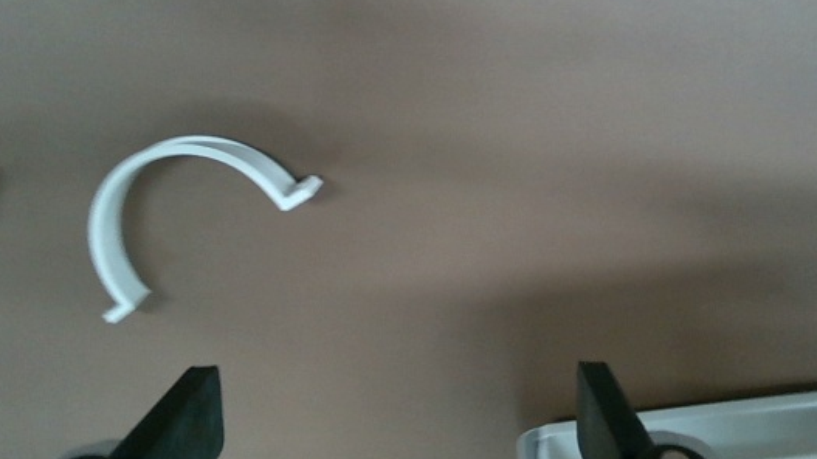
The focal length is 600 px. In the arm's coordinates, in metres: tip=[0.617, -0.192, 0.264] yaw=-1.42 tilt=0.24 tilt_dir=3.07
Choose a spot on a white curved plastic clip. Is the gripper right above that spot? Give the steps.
White curved plastic clip: pixel (110, 258)
Going straight down, the gripper lands at: (444, 117)
Offset right in the picture ≈ -0.250 m
Offset up in the picture ≈ -0.102 m
Picture right, in the arm's axes = (cos(yaw), sin(yaw)) = (cos(-1.42), sin(-1.42)) = (0.150, -0.989)
Picture up, in the arm's axes = (-sin(yaw), cos(yaw)) = (0.989, 0.150)
Move = offset right × picture right + offset up × picture up = -0.250 × (0.150, -0.989) + (-0.102) × (0.989, 0.150) = (-0.138, 0.232) m
New position = tip + move = (0.617, -0.192) + (-0.138, 0.232) = (0.479, 0.040) m
Length of the move = √((-0.138)² + 0.232²) = 0.270 m
Lined up (within 0.02 m)? 0.270 ≥ 0.02, so no
